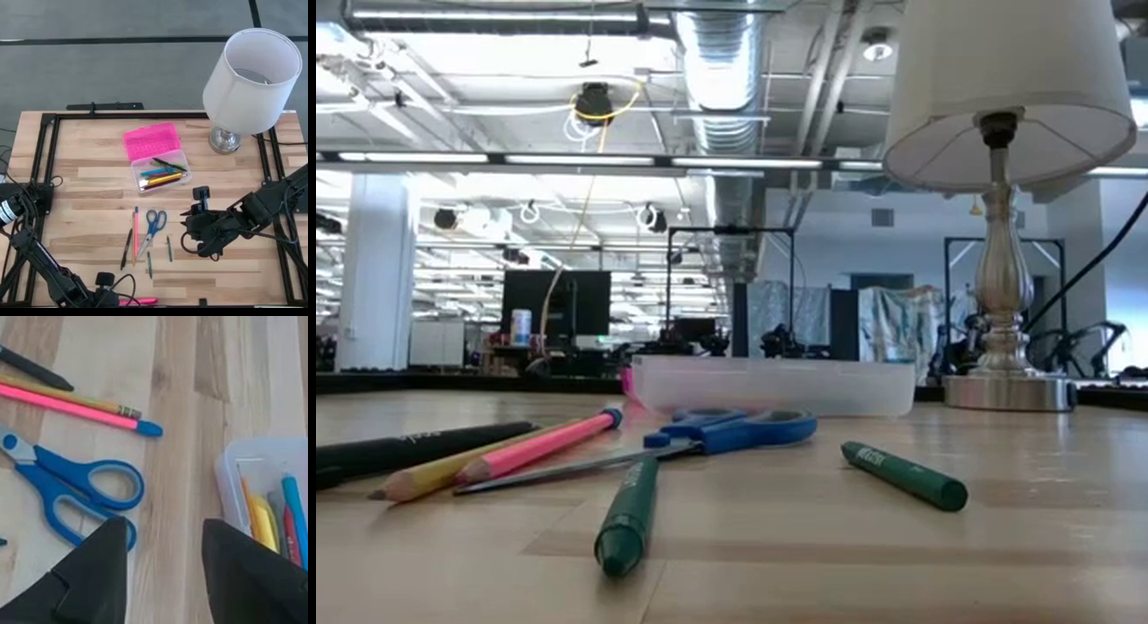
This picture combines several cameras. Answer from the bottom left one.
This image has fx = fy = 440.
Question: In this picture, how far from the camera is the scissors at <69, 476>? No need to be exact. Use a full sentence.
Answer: In this image, the depth of the scissors at <69, 476> is roughly 32 cm.

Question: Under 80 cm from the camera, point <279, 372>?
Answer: Yes.

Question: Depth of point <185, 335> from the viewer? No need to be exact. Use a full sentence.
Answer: Point <185, 335> is at a depth of 43 cm.

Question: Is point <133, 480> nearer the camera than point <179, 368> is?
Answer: Yes.

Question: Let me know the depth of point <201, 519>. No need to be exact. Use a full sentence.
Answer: The picture puts point <201, 519> at a depth of 37 cm.

